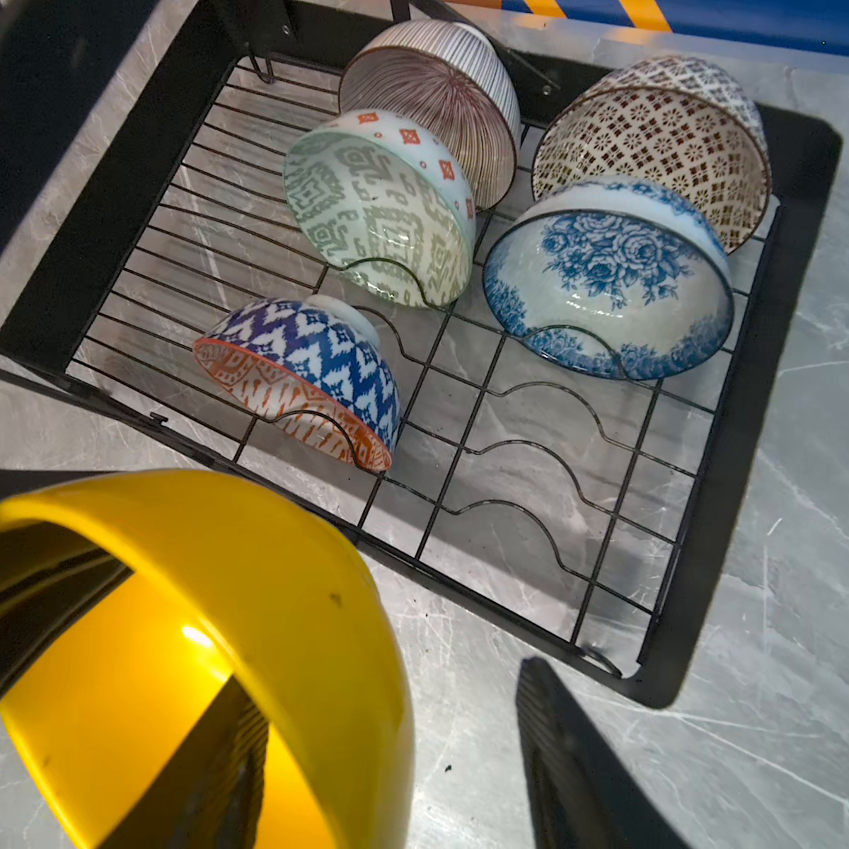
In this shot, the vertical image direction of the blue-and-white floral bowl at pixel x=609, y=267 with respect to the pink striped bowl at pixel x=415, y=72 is down.
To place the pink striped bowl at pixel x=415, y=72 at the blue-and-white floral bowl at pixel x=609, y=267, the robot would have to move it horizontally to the right in the image.
